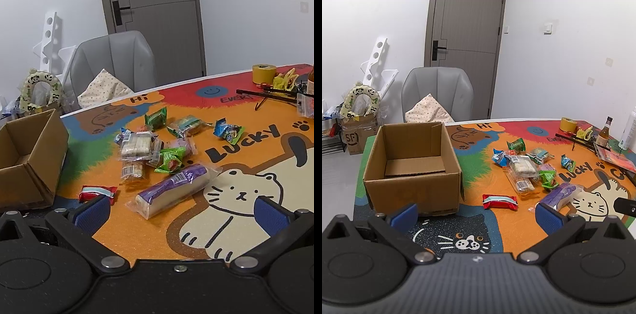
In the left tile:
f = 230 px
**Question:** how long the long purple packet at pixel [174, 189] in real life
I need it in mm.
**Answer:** 135 mm

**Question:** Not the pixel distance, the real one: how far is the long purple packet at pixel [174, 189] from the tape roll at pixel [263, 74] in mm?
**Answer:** 507 mm

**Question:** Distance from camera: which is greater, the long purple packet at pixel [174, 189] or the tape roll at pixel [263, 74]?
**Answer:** the tape roll

